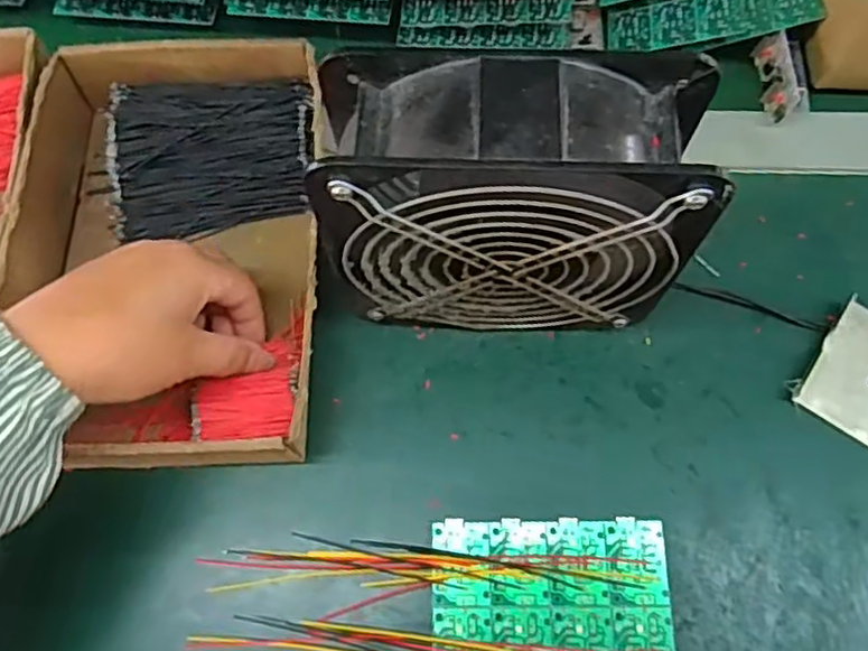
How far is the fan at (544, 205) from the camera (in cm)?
31.5
